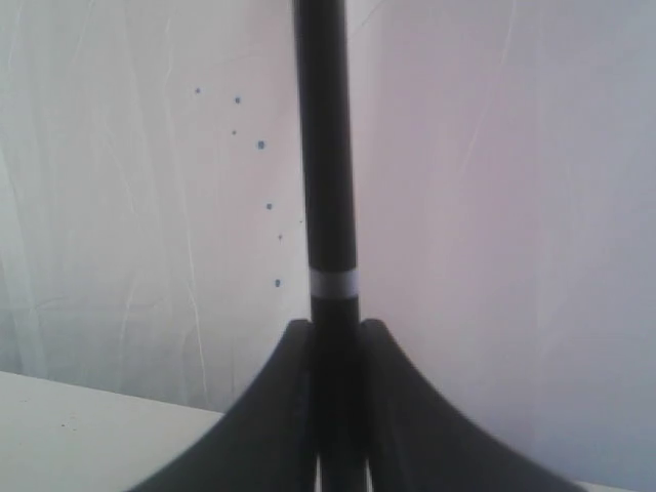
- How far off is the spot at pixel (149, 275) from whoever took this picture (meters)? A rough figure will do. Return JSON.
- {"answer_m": 0.77}
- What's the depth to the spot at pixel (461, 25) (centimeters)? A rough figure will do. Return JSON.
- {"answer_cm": 53}
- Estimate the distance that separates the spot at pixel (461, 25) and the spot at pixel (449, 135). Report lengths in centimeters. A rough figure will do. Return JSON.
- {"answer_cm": 11}
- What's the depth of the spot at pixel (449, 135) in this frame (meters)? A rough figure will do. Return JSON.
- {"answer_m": 0.56}
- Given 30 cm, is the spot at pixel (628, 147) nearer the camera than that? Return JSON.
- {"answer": false}
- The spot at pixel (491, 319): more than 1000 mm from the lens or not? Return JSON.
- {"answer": false}
